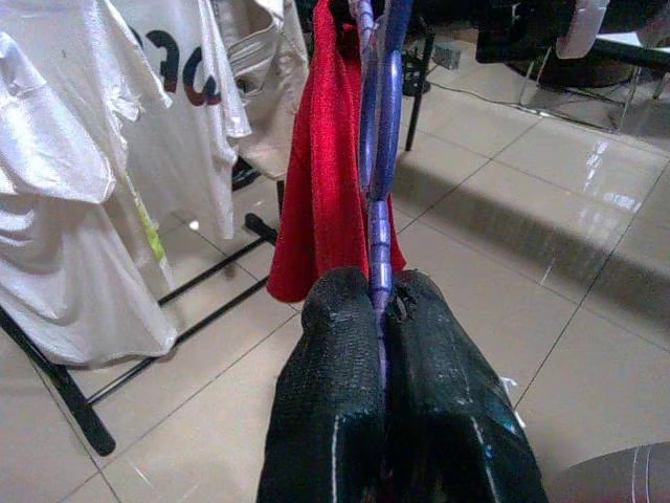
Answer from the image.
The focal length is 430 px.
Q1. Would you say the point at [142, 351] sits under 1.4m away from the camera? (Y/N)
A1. Y

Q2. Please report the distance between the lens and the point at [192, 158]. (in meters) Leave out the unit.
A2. 0.831

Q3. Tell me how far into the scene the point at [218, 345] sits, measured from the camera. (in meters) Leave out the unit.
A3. 1.023

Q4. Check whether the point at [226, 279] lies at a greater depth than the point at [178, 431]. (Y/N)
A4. Y

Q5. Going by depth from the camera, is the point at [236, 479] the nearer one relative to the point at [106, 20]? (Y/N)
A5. N

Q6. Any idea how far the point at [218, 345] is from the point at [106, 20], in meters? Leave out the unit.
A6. 0.705

